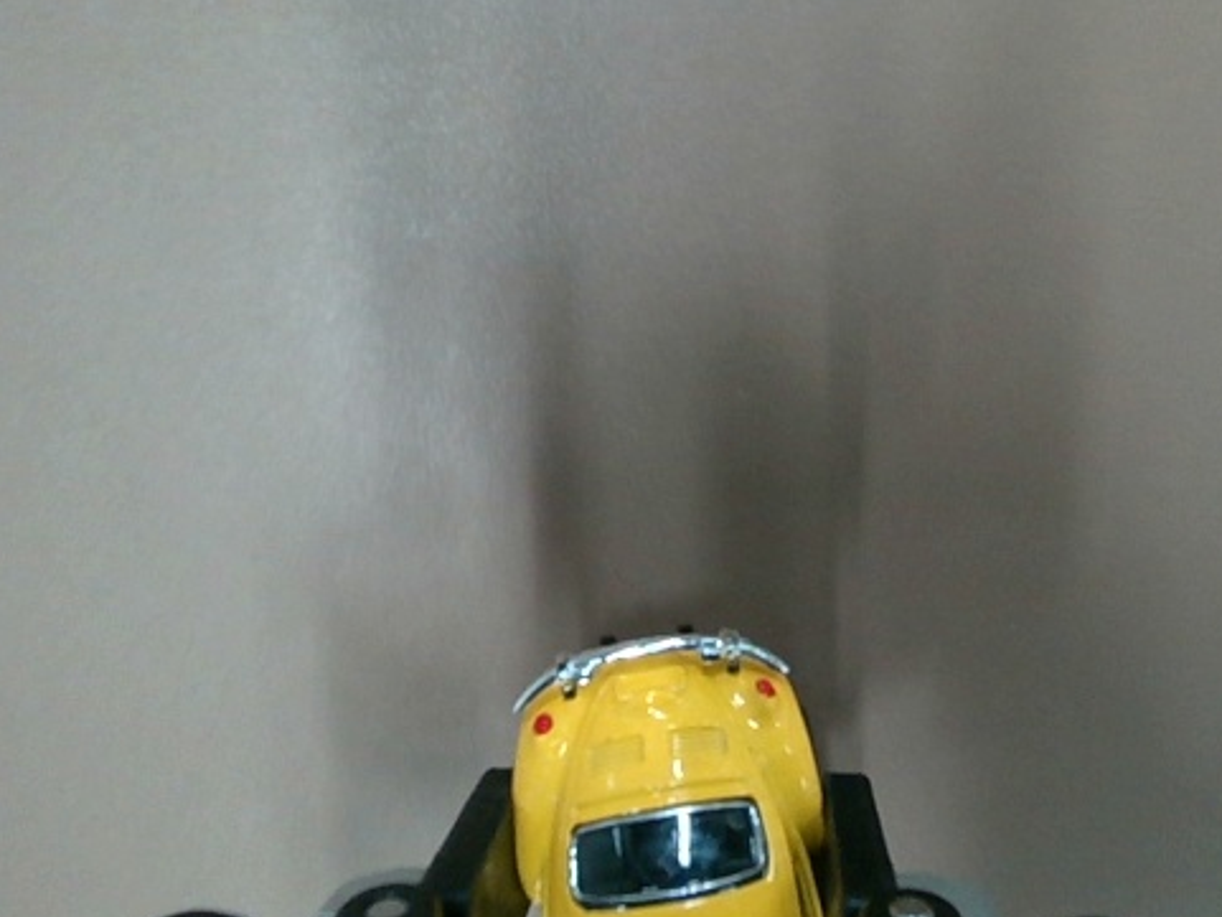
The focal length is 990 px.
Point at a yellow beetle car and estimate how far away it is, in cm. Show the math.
Position in the image: (669, 796)
Opposite edges: (516, 855), (820, 837)
Size in the image = √((820 − 516)² + (855 − 837)²) = 305 px
Physical size ≈ 4.3 cm
Depth = focal length × physical size ÷ size in the image = 990 × 4.3 ÷ 305 = 14.0 cm
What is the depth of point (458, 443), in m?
0.170
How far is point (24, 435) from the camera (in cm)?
16.2
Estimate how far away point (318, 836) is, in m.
0.178
